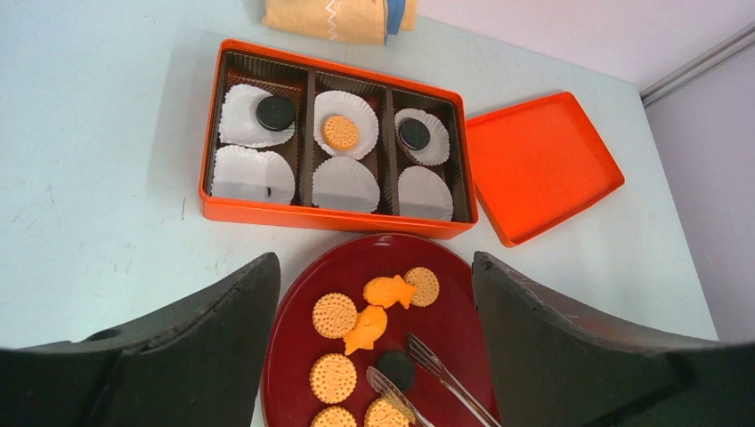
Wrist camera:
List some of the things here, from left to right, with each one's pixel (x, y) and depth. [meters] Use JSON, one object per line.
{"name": "white paper liner", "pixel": [239, 124], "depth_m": 0.452}
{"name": "white paper liner", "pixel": [239, 173], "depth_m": 0.431}
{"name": "black round cookie", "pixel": [276, 113], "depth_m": 0.469}
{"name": "white paper liner", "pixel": [328, 103], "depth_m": 0.500}
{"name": "round yellow cracker", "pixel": [333, 378], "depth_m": 0.392}
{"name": "round yellow cracker", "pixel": [334, 315], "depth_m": 0.412}
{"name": "round yellow cracker", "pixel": [338, 132], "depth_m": 0.491}
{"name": "white paper liner", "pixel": [339, 182], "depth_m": 0.472}
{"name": "orange fish cracker", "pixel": [371, 324], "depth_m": 0.422}
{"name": "orange fish cracker", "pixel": [383, 292], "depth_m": 0.437}
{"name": "black round cookie", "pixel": [397, 366], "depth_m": 0.422}
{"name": "black round cookie", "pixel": [413, 133], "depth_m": 0.533}
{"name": "metal fork", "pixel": [418, 350], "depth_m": 0.440}
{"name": "white paper liner", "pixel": [422, 193], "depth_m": 0.515}
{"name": "round yellow cracker", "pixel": [426, 283], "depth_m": 0.469}
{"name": "white paper liner", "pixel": [436, 152], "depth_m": 0.538}
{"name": "dark red plate", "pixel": [450, 326], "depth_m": 0.472}
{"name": "orange box lid", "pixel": [538, 164], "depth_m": 0.636}

